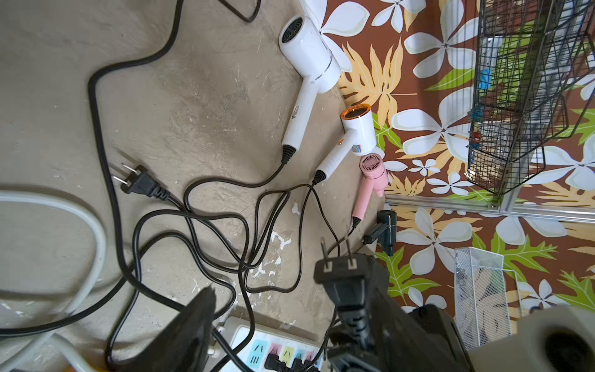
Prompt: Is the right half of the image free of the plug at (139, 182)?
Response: Yes

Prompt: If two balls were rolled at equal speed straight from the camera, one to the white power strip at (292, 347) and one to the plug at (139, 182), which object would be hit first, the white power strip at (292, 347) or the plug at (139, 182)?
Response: The plug

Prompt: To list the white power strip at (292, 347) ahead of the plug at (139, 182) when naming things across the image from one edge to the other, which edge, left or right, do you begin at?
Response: Right

